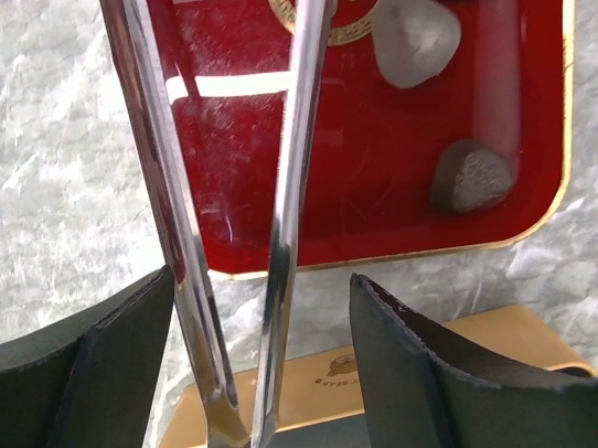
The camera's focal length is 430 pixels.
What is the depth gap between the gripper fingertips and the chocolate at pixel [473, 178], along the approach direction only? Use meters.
0.048 meters forward.
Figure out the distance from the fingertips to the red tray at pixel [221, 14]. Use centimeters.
The fingertips are 11.4 centimeters from the red tray at pixel [221, 14].
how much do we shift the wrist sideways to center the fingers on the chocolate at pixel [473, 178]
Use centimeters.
About 8.6 centimeters right, I think.
